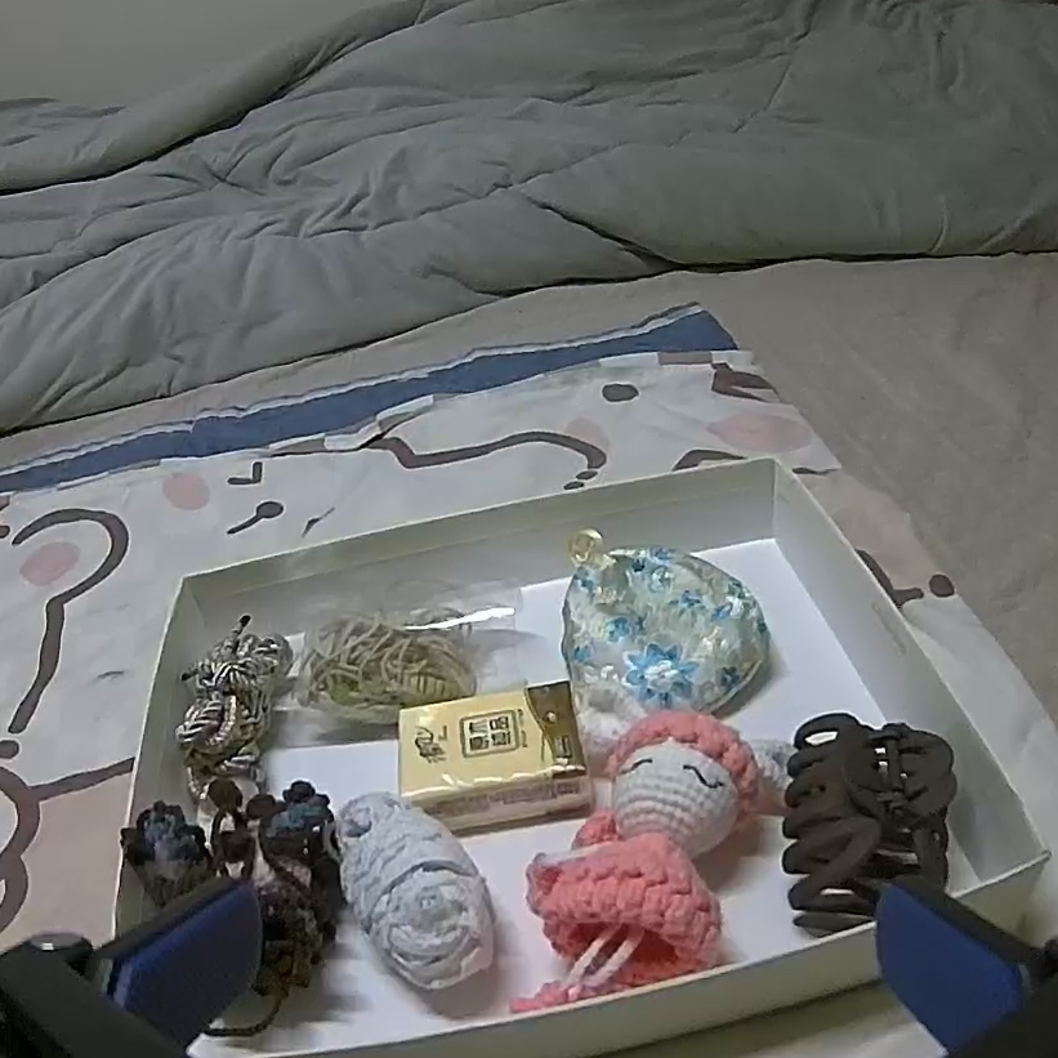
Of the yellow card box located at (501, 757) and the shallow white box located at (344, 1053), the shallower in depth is the shallow white box.
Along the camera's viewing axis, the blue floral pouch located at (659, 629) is 43 centimeters out.
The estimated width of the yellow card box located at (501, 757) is 7 centimeters.
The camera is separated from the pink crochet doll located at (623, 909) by 30 centimeters.
